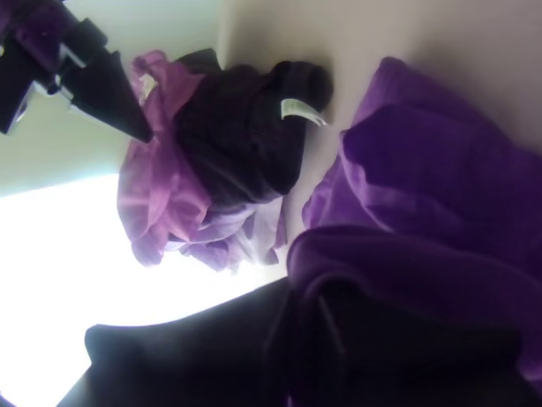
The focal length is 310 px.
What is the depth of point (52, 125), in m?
0.762
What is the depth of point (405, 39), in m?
0.177
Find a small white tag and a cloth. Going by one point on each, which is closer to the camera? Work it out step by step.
Small white tag: pixel (294, 108), depth ≈ 25.7 cm
Cloth: pixel (426, 161), depth ≈ 13.5 cm
Compare the depths: 13.5 < 25.7
Closer to the camera: cloth
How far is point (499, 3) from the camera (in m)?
0.111
